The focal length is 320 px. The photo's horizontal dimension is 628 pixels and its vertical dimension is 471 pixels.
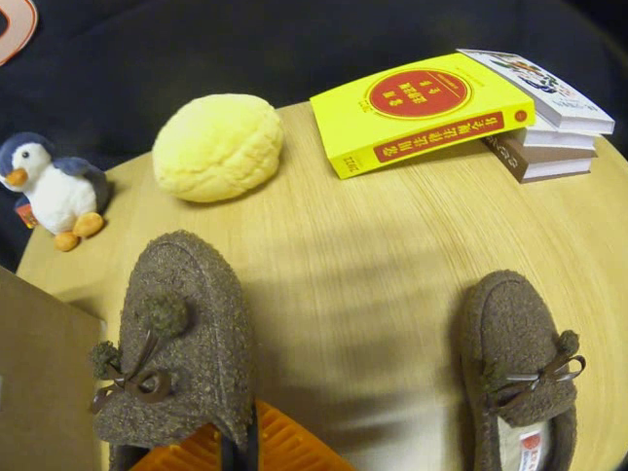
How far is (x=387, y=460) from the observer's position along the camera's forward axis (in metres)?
0.188

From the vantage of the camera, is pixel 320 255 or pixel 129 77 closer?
pixel 320 255

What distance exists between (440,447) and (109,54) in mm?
761

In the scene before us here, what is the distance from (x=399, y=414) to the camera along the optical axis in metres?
0.211

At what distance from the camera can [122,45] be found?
0.392 metres

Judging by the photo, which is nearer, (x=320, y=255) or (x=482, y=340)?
(x=482, y=340)

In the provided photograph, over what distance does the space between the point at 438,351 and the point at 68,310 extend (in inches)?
14.13

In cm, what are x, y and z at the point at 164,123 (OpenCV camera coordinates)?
(-29.0, -27.7, 57.0)

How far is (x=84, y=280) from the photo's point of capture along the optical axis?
36.4 cm

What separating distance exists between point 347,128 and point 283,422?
35.6 centimetres

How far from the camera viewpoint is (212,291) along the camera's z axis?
0.430ft

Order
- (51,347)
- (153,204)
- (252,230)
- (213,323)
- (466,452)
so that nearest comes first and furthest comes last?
(213,323)
(466,452)
(51,347)
(252,230)
(153,204)

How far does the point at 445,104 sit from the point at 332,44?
0.264 metres

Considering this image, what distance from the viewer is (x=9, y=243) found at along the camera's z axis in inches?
23.99

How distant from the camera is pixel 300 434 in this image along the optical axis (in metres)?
0.099

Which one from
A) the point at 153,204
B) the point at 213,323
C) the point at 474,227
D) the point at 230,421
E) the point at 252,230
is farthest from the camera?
the point at 153,204

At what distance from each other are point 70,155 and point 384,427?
0.884 meters

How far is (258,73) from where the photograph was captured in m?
0.498

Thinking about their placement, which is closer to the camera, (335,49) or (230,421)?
(230,421)

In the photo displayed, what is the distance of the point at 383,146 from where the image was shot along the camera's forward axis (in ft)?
1.114

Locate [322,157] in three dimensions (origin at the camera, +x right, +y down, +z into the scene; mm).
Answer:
(15, -118, 410)

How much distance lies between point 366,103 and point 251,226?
0.780ft

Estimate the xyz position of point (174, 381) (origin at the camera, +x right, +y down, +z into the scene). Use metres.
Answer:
(-0.055, 0.068, 0.108)
